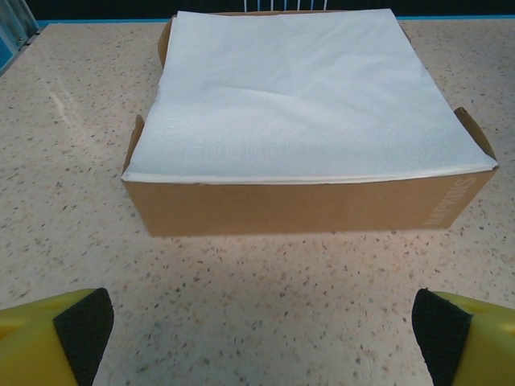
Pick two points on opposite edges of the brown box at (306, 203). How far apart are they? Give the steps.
True size ~ 20.0 cm
Edges: (138, 210), (472, 198)
Apparent size = sqrt((472 - 138)**2 + (210 - 198)**2) = 334 px
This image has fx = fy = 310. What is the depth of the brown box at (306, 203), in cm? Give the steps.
Distance = focal length * true size / apparent size = 310 * 20.0 / 334 = 18.6 cm
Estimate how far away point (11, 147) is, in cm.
26.9
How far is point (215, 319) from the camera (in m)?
0.18
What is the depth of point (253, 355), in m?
0.17
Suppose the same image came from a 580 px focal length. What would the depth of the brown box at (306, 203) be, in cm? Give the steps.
Distance = focal length * true size / apparent size = 580 * 20.0 / 334 = 34.7 cm
